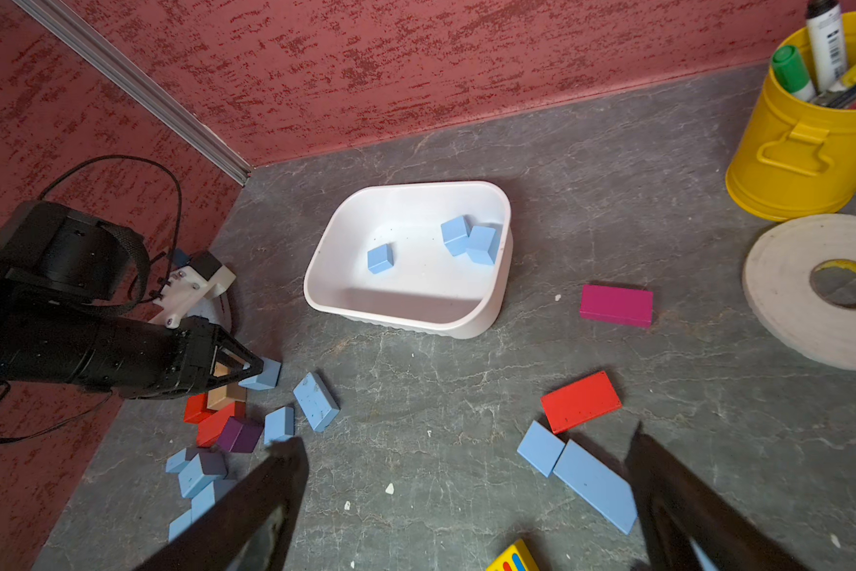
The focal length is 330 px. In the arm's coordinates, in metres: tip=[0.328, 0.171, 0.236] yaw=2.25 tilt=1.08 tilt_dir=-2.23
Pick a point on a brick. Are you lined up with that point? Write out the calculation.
Brick: at (542, 447)
Where the gripper would land if it went straight down: (564, 485)
Offset right in the picture ≈ -0.015 m
Offset up in the picture ≈ 0.025 m
Picture right, in the arm's axes = (cos(yaw), sin(yaw)) = (cos(2.25), sin(2.25)) = (-0.628, 0.778)
Picture up, in the arm's axes = (-sin(yaw), cos(yaw)) = (-0.778, -0.628)
Move = offset right × picture right + offset up × picture up = -0.015 × (-0.628, 0.778) + 0.025 × (-0.778, -0.628) = (-0.010, -0.027) m
New position = tip + move = (0.328, 0.171) + (-0.010, -0.027) = (0.318, 0.144) m
Length of the move = √((-0.010)² + (-0.027)²) = 0.029 m
Lined up (within 0.02 m)? 0.029 ≥ 0.02, so no
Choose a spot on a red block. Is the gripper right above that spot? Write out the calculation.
Red block: at (587, 398)
Where the gripper would land if it went straight down: (564, 485)
Offset right in the picture ≈ 0.028 m
Offset up in the picture ≈ 0.058 m
Picture right, in the arm's axes = (cos(yaw), sin(yaw)) = (cos(2.25), sin(2.25)) = (-0.628, 0.778)
Picture up, in the arm's axes = (-sin(yaw), cos(yaw)) = (-0.778, -0.628)
Move = offset right × picture right + offset up × picture up = 0.028 × (-0.628, 0.778) + 0.058 × (-0.778, -0.628) = (-0.063, -0.015) m
New position = tip + move = (0.328, 0.171) + (-0.063, -0.015) = (0.265, 0.156) m
Length of the move = √((-0.063)² + (-0.015)²) = 0.065 m
Lined up (within 0.02 m)? 0.065 ≥ 0.02, so no
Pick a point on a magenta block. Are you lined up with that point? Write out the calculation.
Magenta block: at (610, 305)
Where the gripper would land if it went straight down: (564, 485)
Offset right in the picture ≈ 0.062 m
Offset up in the picture ≈ 0.134 m
Picture right, in the arm's axes = (cos(yaw), sin(yaw)) = (cos(2.25), sin(2.25)) = (-0.628, 0.778)
Picture up, in the arm's axes = (-sin(yaw), cos(yaw)) = (-0.778, -0.628)
Move = offset right × picture right + offset up × picture up = 0.062 × (-0.628, 0.778) + 0.134 × (-0.778, -0.628) = (-0.143, -0.036) m
New position = tip + move = (0.328, 0.171) + (-0.143, -0.036) = (0.185, 0.135) m
Length of the move = √((-0.143)² + (-0.036)²) = 0.147 m
Lined up (within 0.02 m)? 0.147 ≥ 0.02, so no
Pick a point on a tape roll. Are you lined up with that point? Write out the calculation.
Tape roll: at (825, 246)
Where the gripper would land if it went straight down: (564, 485)
Offset right in the picture ≈ 0.232 m
Offset up in the picture ≈ 0.157 m
Picture right, in the arm's axes = (cos(yaw), sin(yaw)) = (cos(2.25), sin(2.25)) = (-0.628, 0.778)
Picture up, in the arm's axes = (-sin(yaw), cos(yaw)) = (-0.778, -0.628)
Move = offset right × picture right + offset up × picture up = 0.232 × (-0.628, 0.778) + 0.157 × (-0.778, -0.628) = (-0.268, 0.082) m
New position = tip + move = (0.328, 0.171) + (-0.268, 0.082) = (0.060, 0.253) m
Length of the move = √((-0.268)² + 0.082²) = 0.280 m
Lined up (within 0.02 m)? 0.280 ≥ 0.02, so no
